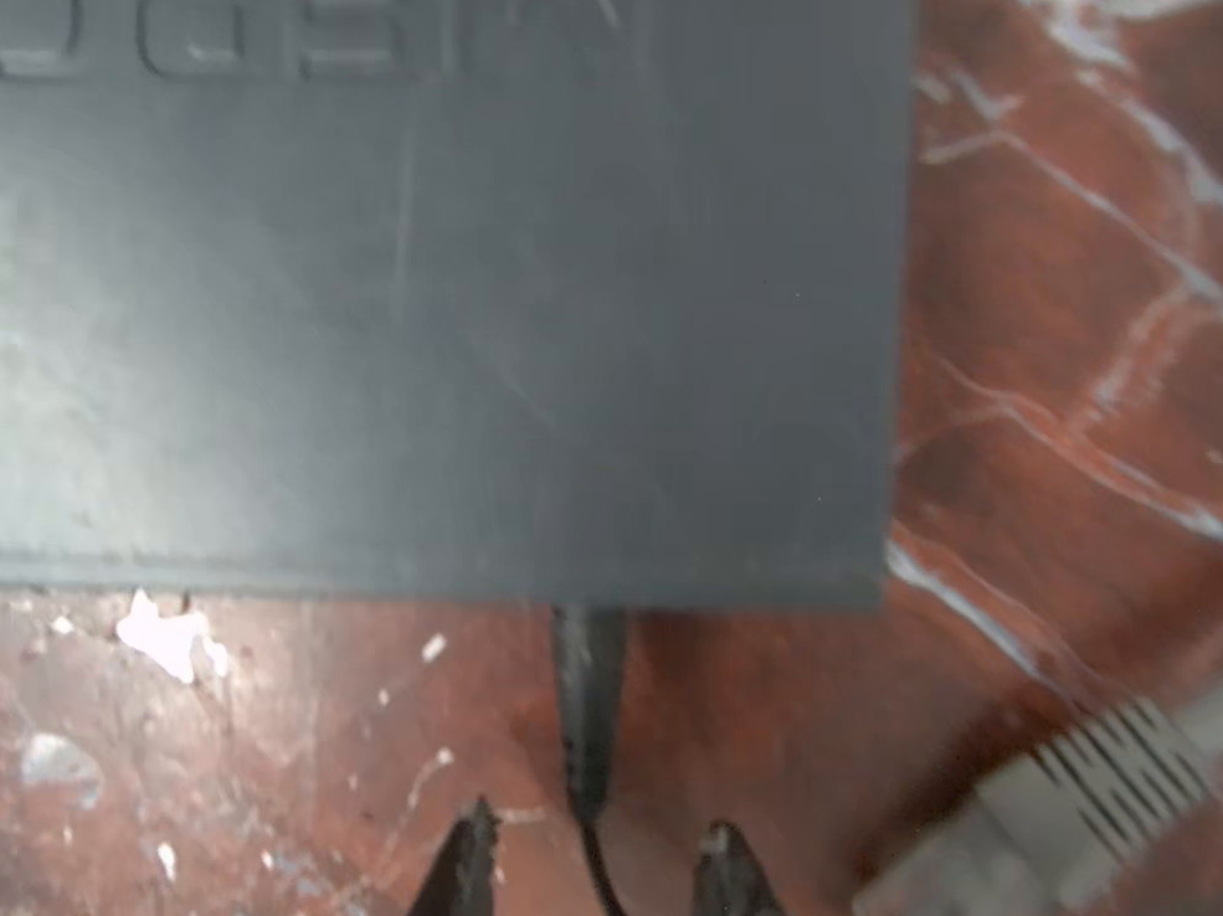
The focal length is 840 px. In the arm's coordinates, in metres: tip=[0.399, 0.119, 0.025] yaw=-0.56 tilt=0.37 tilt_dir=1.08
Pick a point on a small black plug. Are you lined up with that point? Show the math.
Small black plug: at (590, 713)
Going straight down, the gripper lands at: (578, 794)
Offset right in the picture ~ 0.002 m
Offset up in the picture ~ 0.012 m
Picture right, in the arm's axes = (cos(yaw), sin(yaw)) = (cos(-0.56), sin(-0.56)) = (0.847, -0.531)
Picture up, in the arm's axes = (-sin(yaw), cos(yaw)) = (0.531, 0.847)
Move = offset right * picture right + offset up * picture up = 0.002 * (0.847, -0.531) + 0.012 * (0.531, 0.847) = (0.008, 0.009) m
Target = tip + move = (0.399, 0.119) + (0.008, 0.009) = (0.407, 0.128) m
Length of the move = sqrt(0.008**2 + 0.009**2) = 0.012 m
Lined up (within 0.02 m)? 0.012 < 0.02, so yes
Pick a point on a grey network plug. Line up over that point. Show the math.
Grey network plug: at (1032, 830)
Going straight down, the gripper lands at: (578, 794)
Offset right in the picture ~ 0.054 m
Offset up in the picture ~ 0.001 m
Picture right, in the arm's axes = (cos(yaw), sin(yaw)) = (cos(-0.56), sin(-0.56)) = (0.847, -0.531)
Picture up, in the arm's axes = (-sin(yaw), cos(yaw)) = (0.531, 0.847)
Move = offset right * picture right + offset up * picture up = 0.054 * (0.847, -0.531) + 0.001 * (0.531, 0.847) = (0.046, -0.028) m
Target = tip + move = (0.399, 0.119) + (0.046, -0.028) = (0.445, 0.091) m
Length of the move = sqrt(0.046**2 + (-0.028)**2) = 0.054 m
Lined up before moving (within 0.02 m)? 0.054 >= 0.02, so no
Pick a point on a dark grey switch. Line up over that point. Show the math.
Dark grey switch: at (144, 247)
Going straight down, the gripper lands at: (578, 794)
Offset right in the picture ~ -0.042 m
Offset up in the picture ~ 0.063 m
Picture right, in the arm's axes = (cos(yaw), sin(yaw)) = (cos(-0.56), sin(-0.56)) = (0.847, -0.531)
Picture up, in the arm's axes = (-sin(yaw), cos(yaw)) = (0.531, 0.847)
Move = offset right * picture right + offset up * picture up = -0.042 * (0.847, -0.531) + 0.063 * (0.531, 0.847) = (-0.002, 0.076) m
Target = tip + move = (0.399, 0.119) + (-0.002, 0.076) = (0.397, 0.195) m
Length of the move = sqrt((-0.002)**2 + 0.076**2) = 0.076 m
Lined up before moving (within 0.02 m)? 0.076 >= 0.02, so no
